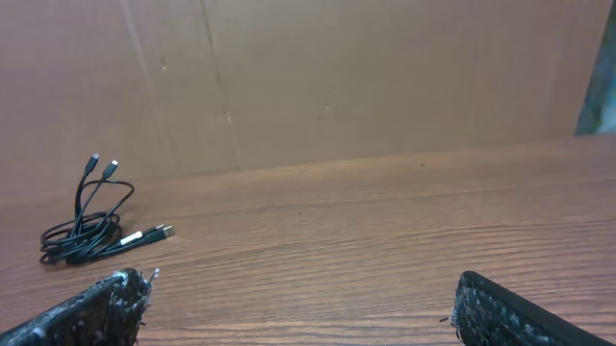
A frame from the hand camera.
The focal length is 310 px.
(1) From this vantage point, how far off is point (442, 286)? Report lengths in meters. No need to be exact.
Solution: 0.31 meters
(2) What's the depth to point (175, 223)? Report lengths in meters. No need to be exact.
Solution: 0.49 meters
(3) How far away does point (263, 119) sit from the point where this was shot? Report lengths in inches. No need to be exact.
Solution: 24 inches
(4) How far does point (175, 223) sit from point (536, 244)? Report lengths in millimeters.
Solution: 486 millimeters
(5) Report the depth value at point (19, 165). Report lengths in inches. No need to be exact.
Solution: 26 inches
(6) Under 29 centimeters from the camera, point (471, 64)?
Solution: no
